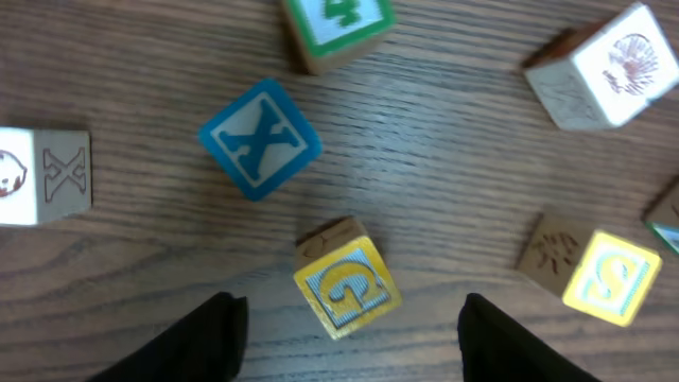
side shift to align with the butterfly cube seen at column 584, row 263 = 9.2 cm to the right
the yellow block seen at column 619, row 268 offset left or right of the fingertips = 10.6 cm to the right
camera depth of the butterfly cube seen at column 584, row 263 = 12.8 cm
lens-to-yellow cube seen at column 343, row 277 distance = 12.0 cm
